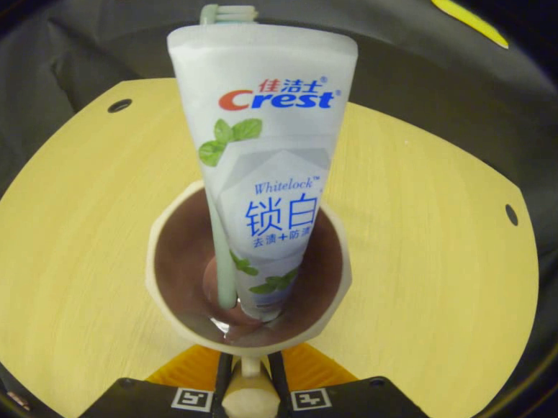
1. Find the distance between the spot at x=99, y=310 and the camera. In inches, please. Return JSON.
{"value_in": 5.6}
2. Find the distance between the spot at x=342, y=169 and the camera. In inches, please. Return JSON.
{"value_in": 9.9}
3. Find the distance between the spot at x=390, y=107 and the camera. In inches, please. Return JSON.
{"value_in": 13.8}
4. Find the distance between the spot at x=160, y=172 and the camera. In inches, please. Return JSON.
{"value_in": 8.8}
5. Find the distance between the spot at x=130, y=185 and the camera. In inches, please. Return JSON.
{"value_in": 8.3}
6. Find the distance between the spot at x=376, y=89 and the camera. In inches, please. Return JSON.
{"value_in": 12.8}
